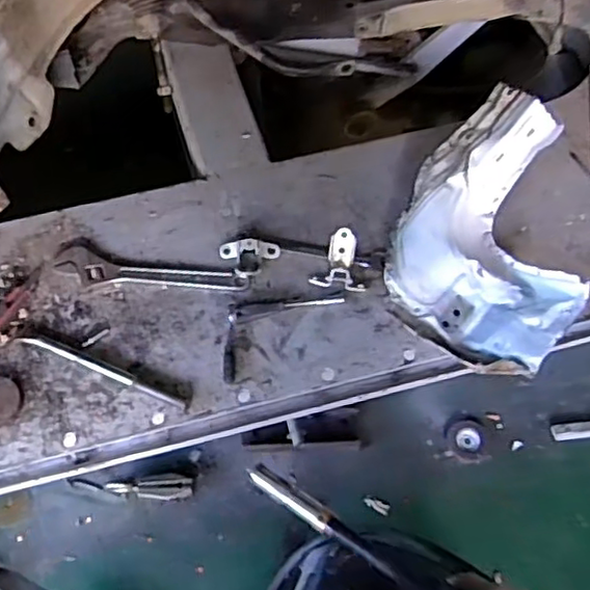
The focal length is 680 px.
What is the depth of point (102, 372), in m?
1.131
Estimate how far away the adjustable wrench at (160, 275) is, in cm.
123.5
